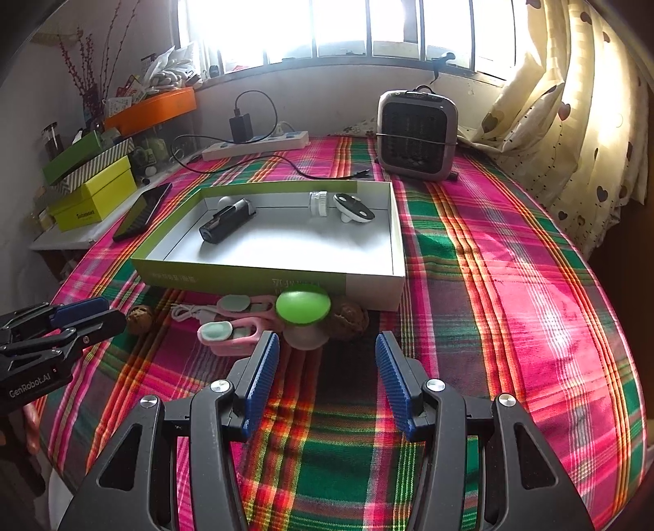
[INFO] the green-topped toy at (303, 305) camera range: 14.8cm.
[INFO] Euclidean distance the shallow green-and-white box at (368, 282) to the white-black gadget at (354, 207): 11.3cm.
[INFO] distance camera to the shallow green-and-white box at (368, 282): 15.6cm.
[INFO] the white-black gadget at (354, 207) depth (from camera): 24.3cm.
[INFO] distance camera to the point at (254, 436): 11.7cm.
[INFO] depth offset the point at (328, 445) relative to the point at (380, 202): -15.4cm.
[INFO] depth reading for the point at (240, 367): 9.0cm.
